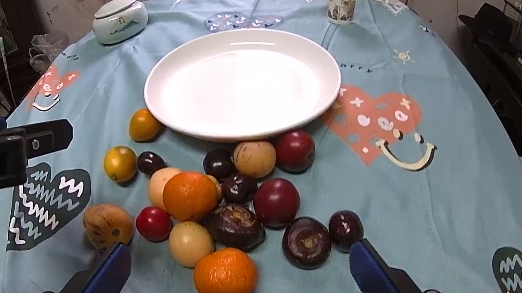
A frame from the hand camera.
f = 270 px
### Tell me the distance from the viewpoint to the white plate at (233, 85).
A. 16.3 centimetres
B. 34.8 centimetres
B. 34.8 centimetres

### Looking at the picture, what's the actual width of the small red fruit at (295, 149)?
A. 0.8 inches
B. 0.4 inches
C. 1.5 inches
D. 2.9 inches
C. 1.5 inches

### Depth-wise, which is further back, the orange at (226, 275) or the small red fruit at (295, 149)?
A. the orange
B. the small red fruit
B. the small red fruit

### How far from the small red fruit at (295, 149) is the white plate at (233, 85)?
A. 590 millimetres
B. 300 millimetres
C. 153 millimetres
C. 153 millimetres

